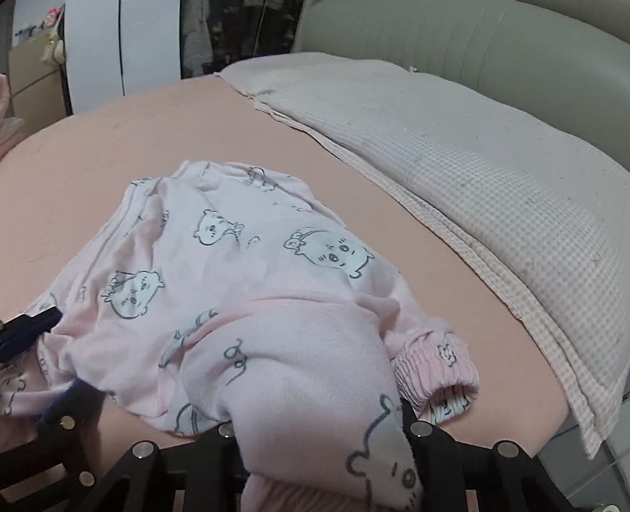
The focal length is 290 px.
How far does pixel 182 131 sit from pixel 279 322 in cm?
45.1

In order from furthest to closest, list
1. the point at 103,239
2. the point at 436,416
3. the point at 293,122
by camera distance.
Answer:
1. the point at 293,122
2. the point at 103,239
3. the point at 436,416

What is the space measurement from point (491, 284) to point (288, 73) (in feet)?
2.09

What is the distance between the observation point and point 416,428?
0.235ft

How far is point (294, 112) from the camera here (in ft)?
1.39

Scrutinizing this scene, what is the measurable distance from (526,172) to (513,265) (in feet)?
0.37

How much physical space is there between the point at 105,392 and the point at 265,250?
0.372ft

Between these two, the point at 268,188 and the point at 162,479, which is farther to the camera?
the point at 268,188

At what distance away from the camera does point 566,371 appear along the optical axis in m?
0.12

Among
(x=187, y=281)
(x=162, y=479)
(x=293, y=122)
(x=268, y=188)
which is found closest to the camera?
(x=162, y=479)

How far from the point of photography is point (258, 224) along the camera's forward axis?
19.7cm

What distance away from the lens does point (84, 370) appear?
104mm

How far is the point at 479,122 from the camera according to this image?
1.073ft

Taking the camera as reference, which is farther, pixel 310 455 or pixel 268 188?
pixel 268 188

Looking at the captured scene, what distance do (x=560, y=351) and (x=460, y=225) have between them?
0.12 meters

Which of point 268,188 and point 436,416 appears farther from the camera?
point 268,188

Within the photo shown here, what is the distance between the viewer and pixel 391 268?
144 millimetres

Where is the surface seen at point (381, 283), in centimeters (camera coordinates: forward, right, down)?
(13.6, 3.1, 1.2)

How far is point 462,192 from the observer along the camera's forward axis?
21.7cm

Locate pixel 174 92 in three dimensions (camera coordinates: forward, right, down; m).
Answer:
(0.747, -0.435, -0.526)

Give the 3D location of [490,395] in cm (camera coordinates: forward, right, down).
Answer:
(12.0, 9.1, 6.9)

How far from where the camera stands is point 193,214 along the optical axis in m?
0.21

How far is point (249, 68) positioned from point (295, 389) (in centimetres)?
97.9
